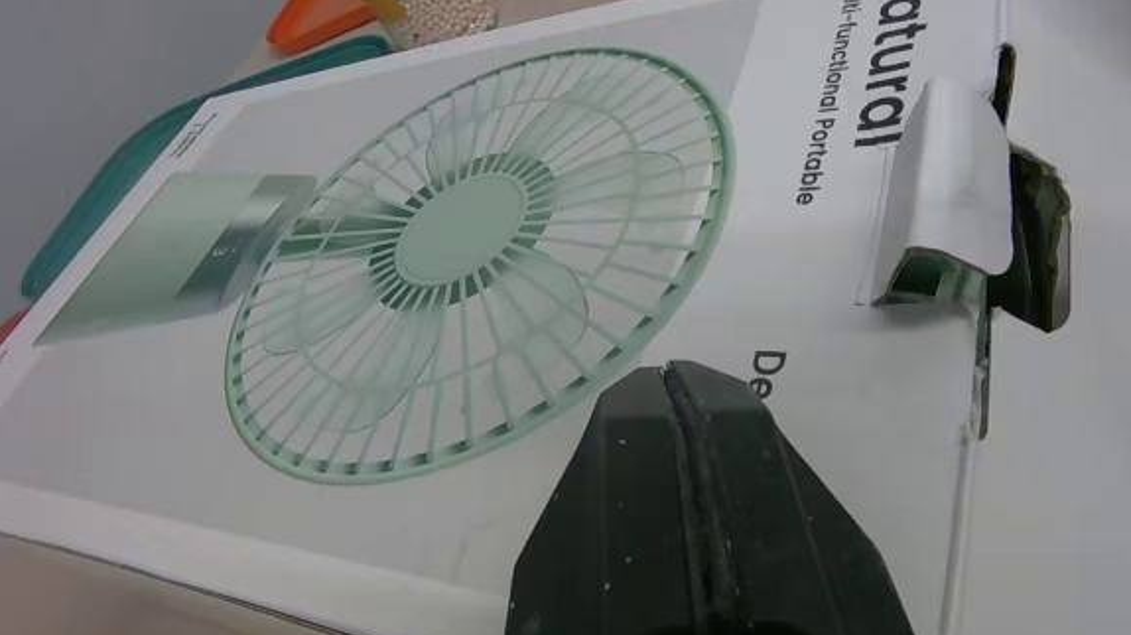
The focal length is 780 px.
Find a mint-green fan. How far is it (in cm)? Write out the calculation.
Pixel: (503, 245)
Edge pixels: (232, 415), (722, 121)
Apparent span = sqrt((722 - 232)^2 + (415 - 121)^2) = 571 px
Physical span: about 10.8 cm
Distance = focal length * physical span / apparent span = 780 * 10.8 / 571 = 14.8 cm
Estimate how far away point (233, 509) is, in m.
0.130
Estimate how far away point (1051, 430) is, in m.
0.098
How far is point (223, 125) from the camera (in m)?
0.243
